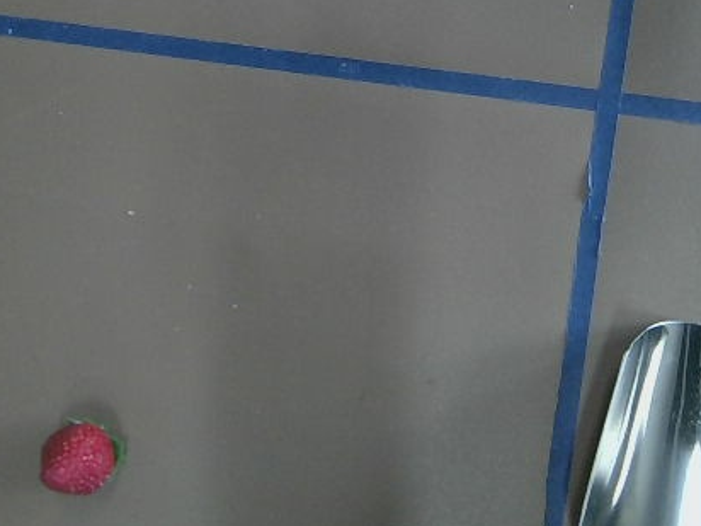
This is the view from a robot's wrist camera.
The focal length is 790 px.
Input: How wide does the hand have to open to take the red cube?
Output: Not in the image.
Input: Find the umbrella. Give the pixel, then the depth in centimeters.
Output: Not in this picture.
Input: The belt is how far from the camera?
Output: Not in frame.
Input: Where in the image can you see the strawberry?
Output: (79, 455)
